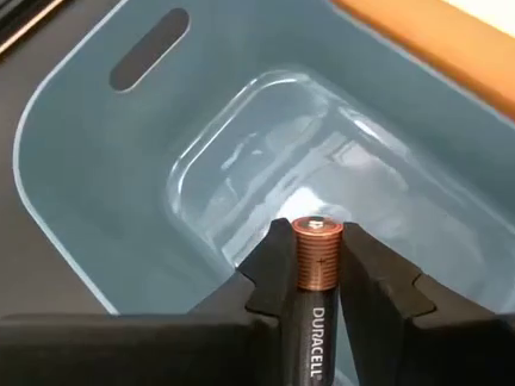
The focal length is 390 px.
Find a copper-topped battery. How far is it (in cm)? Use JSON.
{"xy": [314, 269], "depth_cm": 10.0}
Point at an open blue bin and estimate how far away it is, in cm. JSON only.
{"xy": [86, 197], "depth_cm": 22.2}
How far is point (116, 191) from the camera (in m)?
0.248
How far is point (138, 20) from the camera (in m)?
0.217
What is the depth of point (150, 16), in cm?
22.0
